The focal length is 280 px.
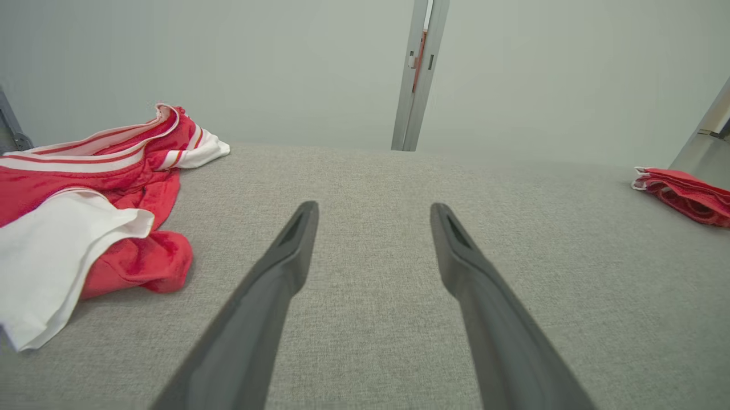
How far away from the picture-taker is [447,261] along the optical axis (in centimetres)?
8.0

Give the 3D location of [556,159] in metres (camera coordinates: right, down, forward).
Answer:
(0.612, -0.118, 0.878)

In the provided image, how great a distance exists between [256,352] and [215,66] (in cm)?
75.6

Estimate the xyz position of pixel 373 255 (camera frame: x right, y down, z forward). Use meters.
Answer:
(0.008, 0.054, 0.254)

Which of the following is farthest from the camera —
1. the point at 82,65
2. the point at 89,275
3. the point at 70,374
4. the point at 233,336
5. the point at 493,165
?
the point at 82,65

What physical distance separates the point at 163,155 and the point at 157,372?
247 millimetres

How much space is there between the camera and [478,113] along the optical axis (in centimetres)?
77.5

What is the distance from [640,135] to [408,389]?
1151 mm

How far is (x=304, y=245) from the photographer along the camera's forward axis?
87mm

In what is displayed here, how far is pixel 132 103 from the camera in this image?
0.673 metres

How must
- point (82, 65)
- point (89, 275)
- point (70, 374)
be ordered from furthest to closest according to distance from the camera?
1. point (82, 65)
2. point (89, 275)
3. point (70, 374)

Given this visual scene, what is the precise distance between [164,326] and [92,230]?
8.6 centimetres

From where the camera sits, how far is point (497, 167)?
460 mm

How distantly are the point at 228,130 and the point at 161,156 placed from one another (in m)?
0.452

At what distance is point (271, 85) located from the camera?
686 millimetres

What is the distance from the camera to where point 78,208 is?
0.201 metres

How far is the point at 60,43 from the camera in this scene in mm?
586

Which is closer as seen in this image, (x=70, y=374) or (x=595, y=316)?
(x=70, y=374)

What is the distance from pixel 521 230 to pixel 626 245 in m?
0.130

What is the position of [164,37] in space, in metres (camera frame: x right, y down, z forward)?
(-0.451, -0.357, 0.608)

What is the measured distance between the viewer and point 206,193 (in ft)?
1.017

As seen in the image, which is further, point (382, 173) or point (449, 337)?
point (382, 173)

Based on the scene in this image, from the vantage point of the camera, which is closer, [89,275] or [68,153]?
[89,275]
